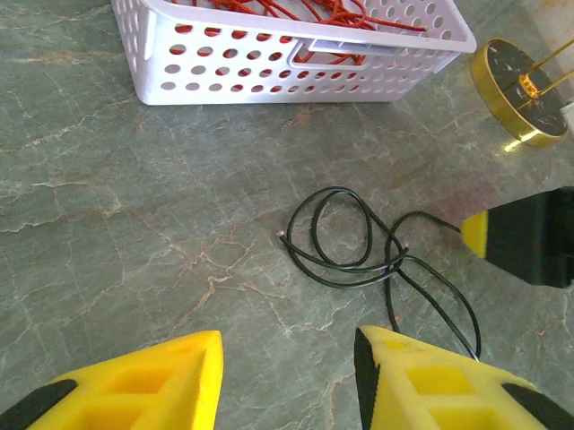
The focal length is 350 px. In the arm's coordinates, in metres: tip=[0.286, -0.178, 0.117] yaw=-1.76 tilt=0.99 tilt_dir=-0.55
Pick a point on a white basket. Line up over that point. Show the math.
White basket: at (192, 76)
Going straight down, the gripper lands at: (192, 364)
Error right in the image ≈ -0.026 m
Error up in the image ≈ 0.153 m
Image right, in the arm's axes = (cos(yaw), sin(yaw)) = (cos(-1.76), sin(-1.76)) = (-0.188, -0.982)
Image up, in the arm's axes = (-sin(yaw), cos(yaw)) = (0.982, -0.188)
Move = error right × image right + error up × image up = -0.026 × (-0.188, -0.982) + 0.153 × (0.982, -0.188) = (0.155, -0.003) m
Goal = tip + move = (0.286, -0.178) + (0.155, -0.003) = (0.441, -0.181) m
Distance to move = √(0.155² + (-0.003)²) = 0.155 m
Lined up before moving (within 0.02 m)? 0.155 ≥ 0.02, so no
